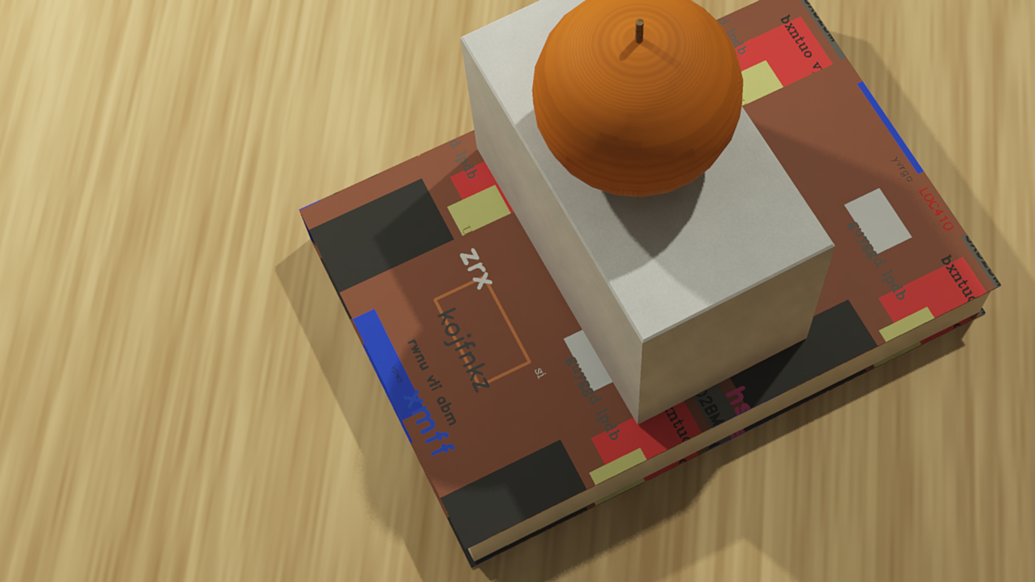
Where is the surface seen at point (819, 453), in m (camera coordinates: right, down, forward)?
(0.117, 0.063, 0.629)

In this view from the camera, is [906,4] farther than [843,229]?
Yes

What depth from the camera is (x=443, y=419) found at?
0.61 metres

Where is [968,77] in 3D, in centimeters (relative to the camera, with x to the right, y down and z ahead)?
(19.3, -9.1, 69.2)

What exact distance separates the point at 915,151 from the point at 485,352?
0.20m

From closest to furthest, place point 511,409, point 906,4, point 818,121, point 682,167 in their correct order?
point 682,167, point 511,409, point 818,121, point 906,4

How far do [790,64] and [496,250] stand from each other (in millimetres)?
146

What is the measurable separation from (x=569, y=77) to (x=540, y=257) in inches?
5.52

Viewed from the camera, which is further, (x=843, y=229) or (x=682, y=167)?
(x=843, y=229)

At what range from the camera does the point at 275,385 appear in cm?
65.2

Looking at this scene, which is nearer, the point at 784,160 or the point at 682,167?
the point at 682,167

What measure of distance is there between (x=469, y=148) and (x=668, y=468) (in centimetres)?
15.2

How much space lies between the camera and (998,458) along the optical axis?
0.62 metres

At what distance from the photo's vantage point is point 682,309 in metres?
0.53

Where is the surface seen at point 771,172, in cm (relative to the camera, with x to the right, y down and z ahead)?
(8.6, -4.0, 55.2)

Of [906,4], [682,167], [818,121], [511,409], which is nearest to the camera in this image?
[682,167]

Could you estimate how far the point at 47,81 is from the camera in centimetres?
71.4

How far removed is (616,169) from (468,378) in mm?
138

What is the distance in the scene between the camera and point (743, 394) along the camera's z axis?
610 millimetres

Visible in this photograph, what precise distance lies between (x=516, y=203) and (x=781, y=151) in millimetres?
110

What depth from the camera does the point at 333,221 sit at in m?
0.65

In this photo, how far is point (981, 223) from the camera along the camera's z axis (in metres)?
0.66

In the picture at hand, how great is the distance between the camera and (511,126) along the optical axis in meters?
0.57
